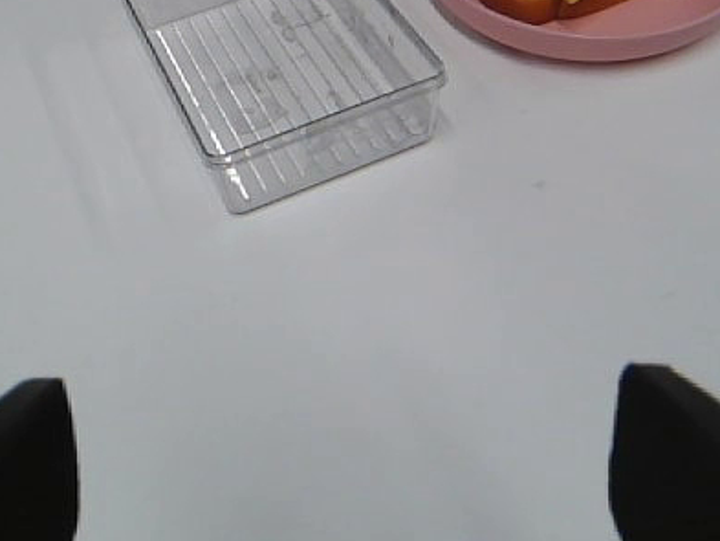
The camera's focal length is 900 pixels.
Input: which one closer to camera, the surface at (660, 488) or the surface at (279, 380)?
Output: The surface at (660, 488).
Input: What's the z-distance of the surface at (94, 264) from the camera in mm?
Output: About 457 millimetres.
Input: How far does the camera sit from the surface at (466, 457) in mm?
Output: About 387 millimetres.
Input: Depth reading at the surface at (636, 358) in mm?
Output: About 410 millimetres.
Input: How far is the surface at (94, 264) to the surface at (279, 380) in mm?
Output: About 120 millimetres.
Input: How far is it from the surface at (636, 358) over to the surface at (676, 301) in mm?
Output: About 38 millimetres.
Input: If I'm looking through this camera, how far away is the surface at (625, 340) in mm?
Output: About 416 millimetres.
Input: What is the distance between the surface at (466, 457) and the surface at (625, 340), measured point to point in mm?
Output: About 94 millimetres.
